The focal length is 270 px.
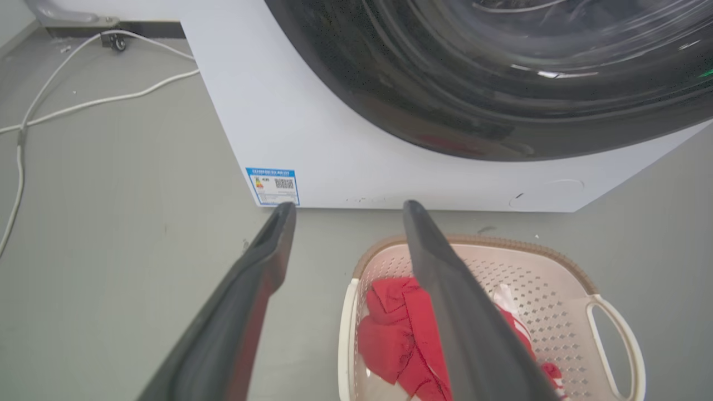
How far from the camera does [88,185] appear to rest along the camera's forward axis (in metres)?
0.537

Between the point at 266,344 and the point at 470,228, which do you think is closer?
the point at 266,344

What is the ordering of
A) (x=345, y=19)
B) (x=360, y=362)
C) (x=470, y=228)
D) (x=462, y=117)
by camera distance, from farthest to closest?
(x=470, y=228), (x=360, y=362), (x=462, y=117), (x=345, y=19)

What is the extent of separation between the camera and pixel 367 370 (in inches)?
15.02

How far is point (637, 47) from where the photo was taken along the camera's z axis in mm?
238

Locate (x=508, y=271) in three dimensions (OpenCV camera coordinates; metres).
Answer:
(0.223, 0.116, 0.394)

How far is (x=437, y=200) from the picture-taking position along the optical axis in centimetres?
48.3

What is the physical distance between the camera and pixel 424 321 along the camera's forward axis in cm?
38.1

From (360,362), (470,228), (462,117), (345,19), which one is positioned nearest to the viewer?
(345,19)

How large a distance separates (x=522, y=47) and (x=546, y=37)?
0.081 feet

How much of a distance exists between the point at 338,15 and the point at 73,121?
802 mm

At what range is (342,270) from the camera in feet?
1.552

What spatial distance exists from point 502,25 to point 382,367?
16.31 inches

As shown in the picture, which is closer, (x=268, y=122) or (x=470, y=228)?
(x=268, y=122)

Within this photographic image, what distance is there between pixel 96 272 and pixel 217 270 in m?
0.206

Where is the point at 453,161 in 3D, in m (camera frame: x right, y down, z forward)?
(0.139, -0.043, 0.387)

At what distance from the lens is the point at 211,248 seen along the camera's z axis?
481 millimetres

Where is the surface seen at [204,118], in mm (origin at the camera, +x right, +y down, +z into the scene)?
(-366, -176, 657)

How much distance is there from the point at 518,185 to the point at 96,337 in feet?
2.301

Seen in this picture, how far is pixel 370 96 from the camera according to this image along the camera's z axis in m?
0.253

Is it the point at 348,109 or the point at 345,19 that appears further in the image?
the point at 348,109

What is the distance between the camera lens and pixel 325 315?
43.3 centimetres

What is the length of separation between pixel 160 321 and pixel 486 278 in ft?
1.679
